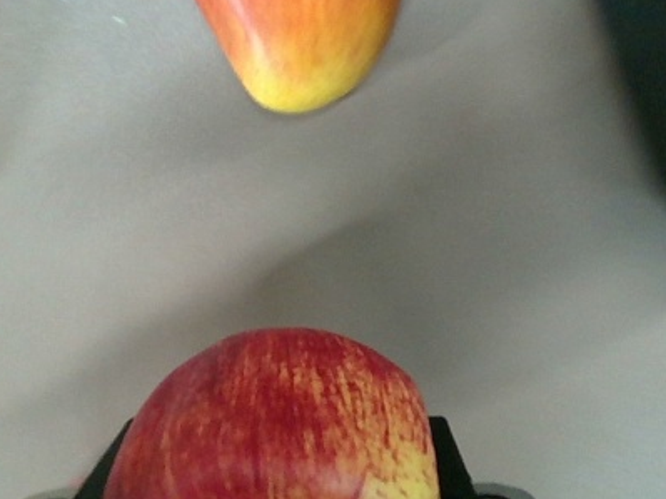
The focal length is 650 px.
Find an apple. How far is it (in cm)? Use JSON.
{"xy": [274, 471], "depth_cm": 10.1}
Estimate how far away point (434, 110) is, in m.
0.220
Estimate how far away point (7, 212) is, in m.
0.223
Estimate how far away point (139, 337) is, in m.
0.242
